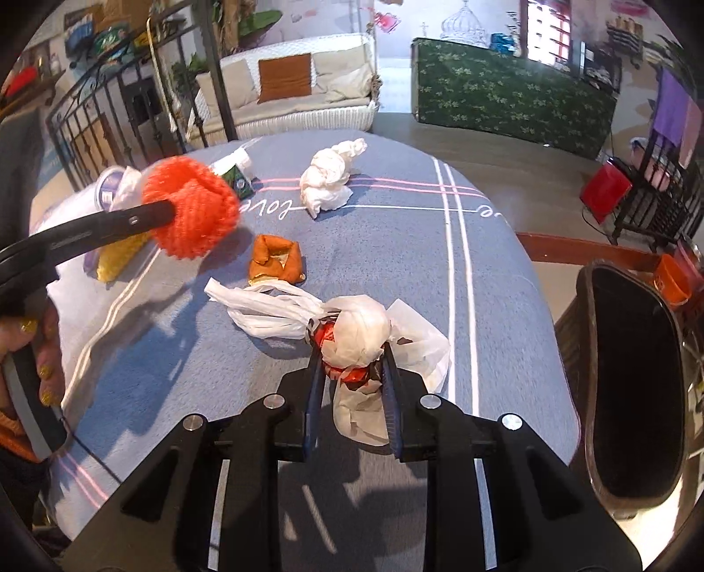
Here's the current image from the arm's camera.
Relative to the camera, pixel 298,155 sits at a depth of 352 mm.
Between pixel 549,227 and pixel 220,403, the distance is 1344 mm.
distance from pixel 305,492 to pixel 231,285 is roughly 162 mm
Seen from the camera, pixel 549,227 lies at a depth of 996 mm.
Measured from the camera, pixel 305,492 is 103 mm away.
Pixel 187,285 lies at roughly 204 mm from the camera.
